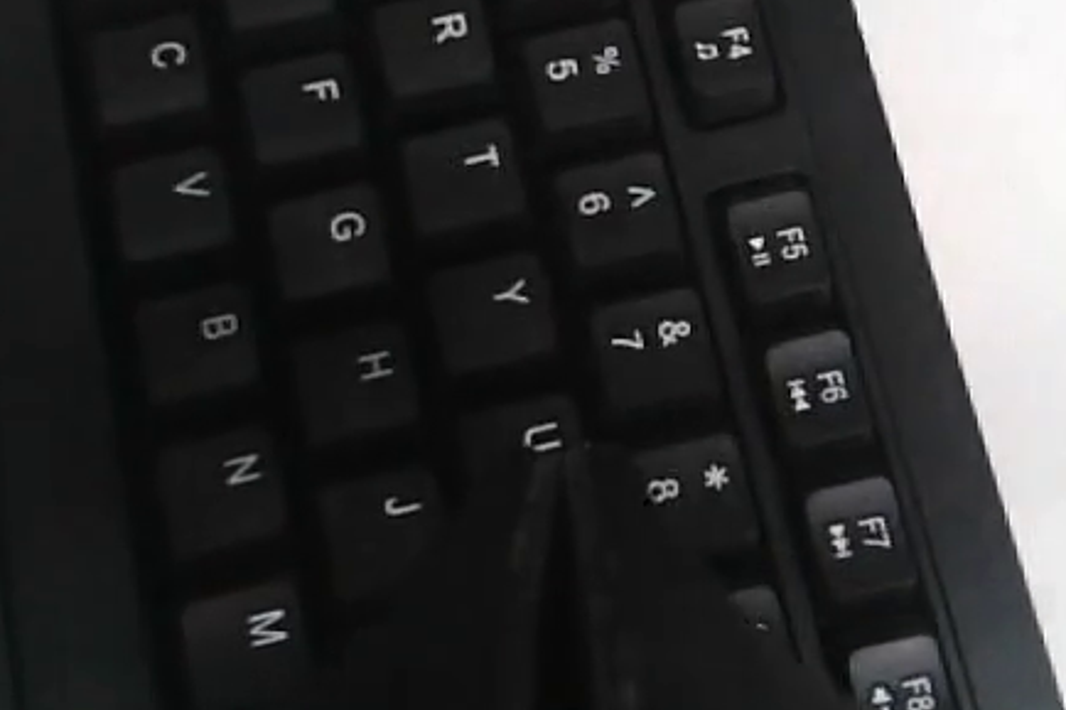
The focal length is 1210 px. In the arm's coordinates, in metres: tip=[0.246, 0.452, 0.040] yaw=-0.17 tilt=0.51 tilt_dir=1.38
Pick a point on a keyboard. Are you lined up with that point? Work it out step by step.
Keyboard: pixel (322, 92)
Spot straight below the gripper: (547, 569)
Offset right in the picture: about -0.031 m
Offset up in the picture: about 0.062 m
Picture right, in the arm's axes = (cos(yaw), sin(yaw)) = (cos(-0.17), sin(-0.17)) = (0.986, -0.169)
Picture up, in the arm's axes = (-sin(yaw), cos(yaw)) = (0.169, 0.986)
Move = offset right * picture right + offset up * picture up = -0.031 * (0.986, -0.169) + 0.062 * (0.169, 0.986) = (-0.020, 0.066) m
New position = tip + move = (0.246, 0.452) + (-0.020, 0.066) = (0.226, 0.518) m
Distance to move = sqrt((-0.020)^2 + 0.066^2) = 0.069 m
Lined up (within 0.02 m)? 0.069 >= 0.02, so no
